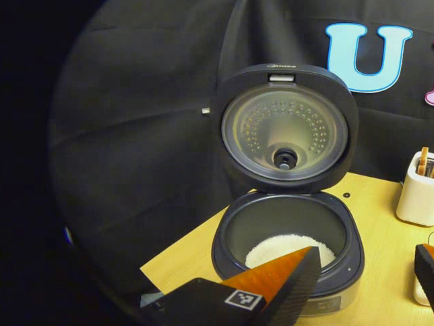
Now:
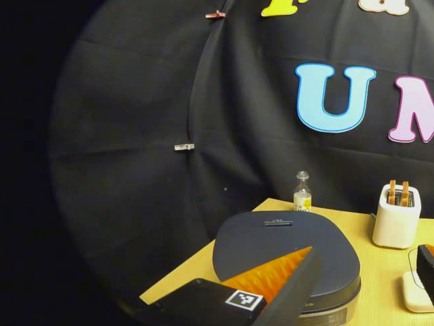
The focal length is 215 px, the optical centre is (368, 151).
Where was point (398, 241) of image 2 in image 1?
[424, 217]
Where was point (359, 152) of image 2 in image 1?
[392, 115]
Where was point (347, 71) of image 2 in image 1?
[381, 30]
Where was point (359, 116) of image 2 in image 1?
[394, 76]
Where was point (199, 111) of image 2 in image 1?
[227, 75]
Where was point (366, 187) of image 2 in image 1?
[397, 154]
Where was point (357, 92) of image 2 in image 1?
[392, 52]
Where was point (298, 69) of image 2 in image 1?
[329, 29]
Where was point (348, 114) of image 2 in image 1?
[381, 74]
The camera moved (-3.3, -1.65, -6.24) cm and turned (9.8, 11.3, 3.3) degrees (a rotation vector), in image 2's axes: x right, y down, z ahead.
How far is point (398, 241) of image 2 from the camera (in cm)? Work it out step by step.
In image 1: (424, 217)
Lens distortion: too large to triangulate
Estimated depth ≈ 58.0 cm
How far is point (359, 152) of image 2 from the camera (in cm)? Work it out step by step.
In image 1: (392, 115)
Lens distortion: too large to triangulate
Estimated depth ≈ 84.6 cm
